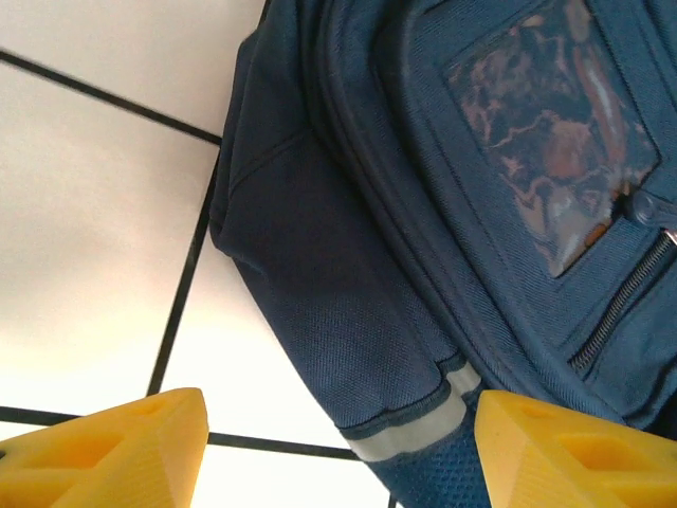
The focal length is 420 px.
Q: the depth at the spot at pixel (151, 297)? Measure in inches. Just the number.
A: 5.4
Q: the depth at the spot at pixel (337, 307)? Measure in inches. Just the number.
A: 4.6
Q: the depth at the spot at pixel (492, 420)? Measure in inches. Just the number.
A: 3.4
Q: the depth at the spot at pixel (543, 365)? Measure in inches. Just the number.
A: 5.1
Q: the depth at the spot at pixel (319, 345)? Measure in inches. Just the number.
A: 4.6
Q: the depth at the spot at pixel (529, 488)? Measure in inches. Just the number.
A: 2.8
